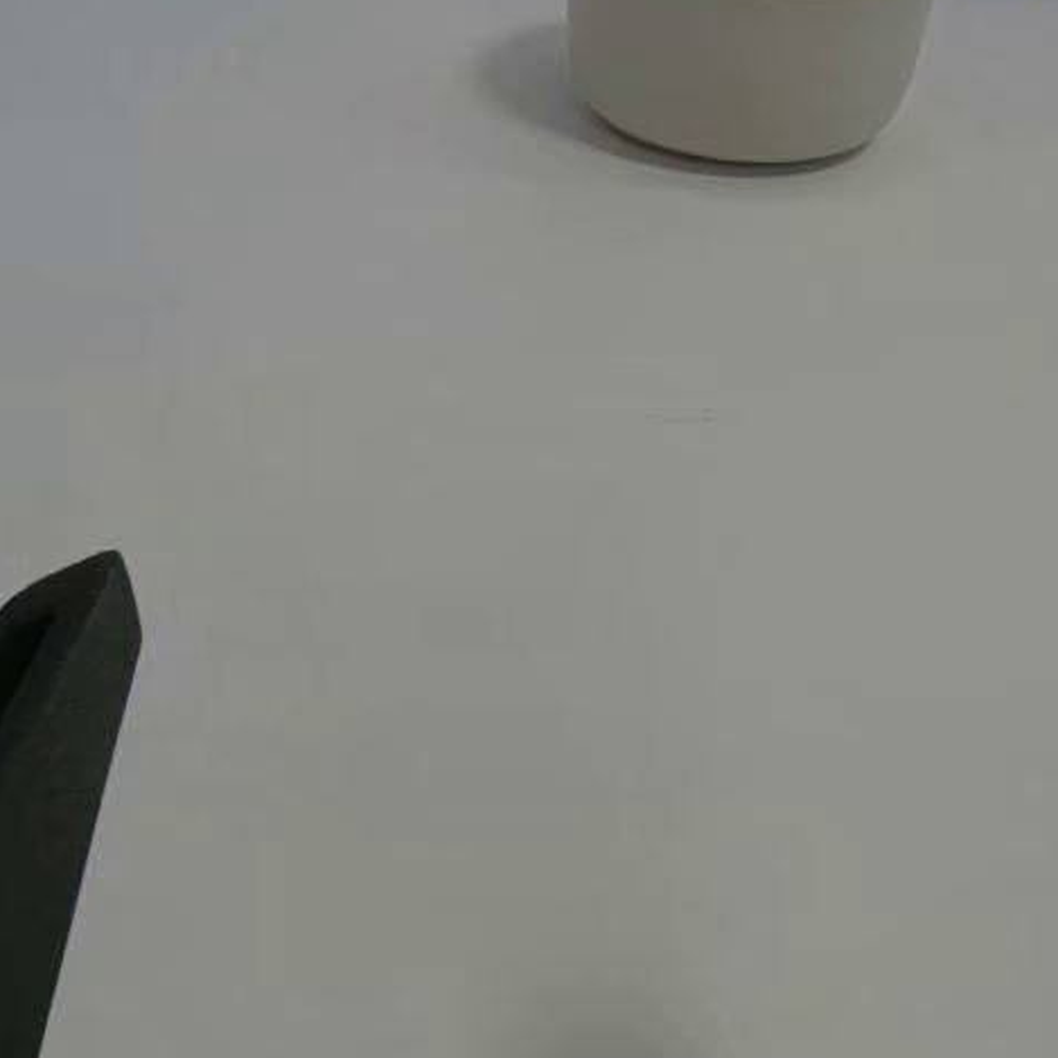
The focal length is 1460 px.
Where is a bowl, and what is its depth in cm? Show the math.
Position in the image: (754, 16)
Edges: (566, 10), (922, 29)
Apparent span = sqrt((922 - 566)^2 + (29 - 10)^2) = 357 px
Actual span: about 10.2 cm
Depth = focal length * actual span / apparent span = 1460 * 10.2 / 357 = 41.7 cm
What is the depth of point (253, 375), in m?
0.332
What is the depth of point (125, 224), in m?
0.384
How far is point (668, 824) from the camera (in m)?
0.239
